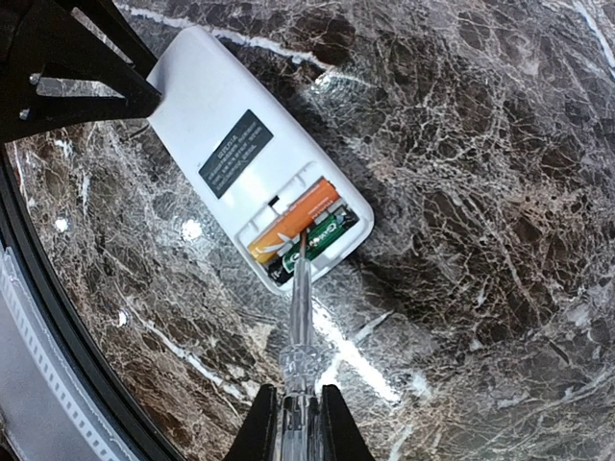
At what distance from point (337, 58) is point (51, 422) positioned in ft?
1.422

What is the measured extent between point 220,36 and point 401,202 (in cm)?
12.5

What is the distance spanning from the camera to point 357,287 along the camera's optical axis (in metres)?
0.137

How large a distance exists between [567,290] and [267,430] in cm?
13.0

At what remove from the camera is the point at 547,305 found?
0.361 feet

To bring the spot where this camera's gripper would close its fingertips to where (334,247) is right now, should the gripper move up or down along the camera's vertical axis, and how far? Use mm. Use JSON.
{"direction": "up", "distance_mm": 46}

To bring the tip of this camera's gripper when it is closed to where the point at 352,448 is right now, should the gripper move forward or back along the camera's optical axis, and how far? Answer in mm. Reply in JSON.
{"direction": "back", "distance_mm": 35}

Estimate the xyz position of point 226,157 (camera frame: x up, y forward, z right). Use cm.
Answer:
(3.1, 13.3, -3.0)

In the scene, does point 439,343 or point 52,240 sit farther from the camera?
point 52,240

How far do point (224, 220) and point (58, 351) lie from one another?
22.8 cm

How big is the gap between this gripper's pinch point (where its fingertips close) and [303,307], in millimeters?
29

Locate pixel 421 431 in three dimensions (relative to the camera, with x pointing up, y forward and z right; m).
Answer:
(-0.097, 0.132, 0.060)

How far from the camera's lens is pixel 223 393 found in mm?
167

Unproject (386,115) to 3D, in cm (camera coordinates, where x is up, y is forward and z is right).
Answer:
(4.8, 12.7, 3.7)

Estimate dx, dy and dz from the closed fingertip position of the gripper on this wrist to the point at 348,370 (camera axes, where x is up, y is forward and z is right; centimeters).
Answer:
(-1.2, 4.8, 2.3)

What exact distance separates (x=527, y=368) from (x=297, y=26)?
19.0cm

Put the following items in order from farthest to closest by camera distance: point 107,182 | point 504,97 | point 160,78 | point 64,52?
point 107,182, point 160,78, point 504,97, point 64,52

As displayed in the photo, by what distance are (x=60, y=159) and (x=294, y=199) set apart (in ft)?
0.657

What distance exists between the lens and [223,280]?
15.9 cm

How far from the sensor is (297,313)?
10.4cm

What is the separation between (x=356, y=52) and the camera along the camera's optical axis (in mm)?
128

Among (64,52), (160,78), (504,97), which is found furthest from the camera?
(160,78)

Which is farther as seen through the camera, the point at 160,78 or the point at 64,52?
the point at 160,78

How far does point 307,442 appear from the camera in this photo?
0.064 metres

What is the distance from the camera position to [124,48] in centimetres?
13.2

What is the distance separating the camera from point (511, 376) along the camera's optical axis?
0.383ft

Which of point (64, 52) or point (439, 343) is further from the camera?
point (439, 343)
